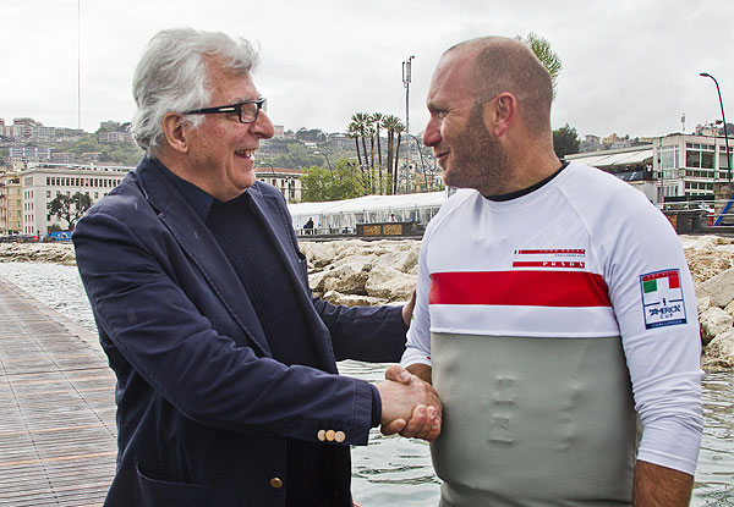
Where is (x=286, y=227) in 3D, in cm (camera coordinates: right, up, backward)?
(-26, 8, -248)

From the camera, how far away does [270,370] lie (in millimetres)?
1840

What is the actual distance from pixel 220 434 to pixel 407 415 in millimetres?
476

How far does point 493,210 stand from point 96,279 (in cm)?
99

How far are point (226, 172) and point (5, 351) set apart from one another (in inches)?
280

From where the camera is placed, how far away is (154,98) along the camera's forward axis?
6.83ft

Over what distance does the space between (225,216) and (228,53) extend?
0.46 metres

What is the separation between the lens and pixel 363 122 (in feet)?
240

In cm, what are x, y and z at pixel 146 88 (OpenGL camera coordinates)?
(-59, 44, -208)

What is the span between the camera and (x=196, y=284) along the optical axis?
194cm

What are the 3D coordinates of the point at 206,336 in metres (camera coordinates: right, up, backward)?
(-0.38, -0.19, -1.81)

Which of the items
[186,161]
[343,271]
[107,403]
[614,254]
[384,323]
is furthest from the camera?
[343,271]

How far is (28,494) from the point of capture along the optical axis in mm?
3768

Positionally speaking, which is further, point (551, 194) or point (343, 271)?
point (343, 271)

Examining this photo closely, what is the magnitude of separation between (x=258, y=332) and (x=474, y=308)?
554mm

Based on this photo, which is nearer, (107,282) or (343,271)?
(107,282)

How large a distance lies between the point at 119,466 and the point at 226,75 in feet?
3.58

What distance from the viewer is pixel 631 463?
72.6 inches

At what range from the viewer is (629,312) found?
5.68 ft

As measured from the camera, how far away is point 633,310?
172 cm

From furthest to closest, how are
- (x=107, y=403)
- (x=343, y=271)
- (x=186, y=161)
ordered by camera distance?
(x=343, y=271) → (x=107, y=403) → (x=186, y=161)

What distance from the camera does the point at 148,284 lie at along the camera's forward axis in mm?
1828

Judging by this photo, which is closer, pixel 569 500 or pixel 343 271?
pixel 569 500
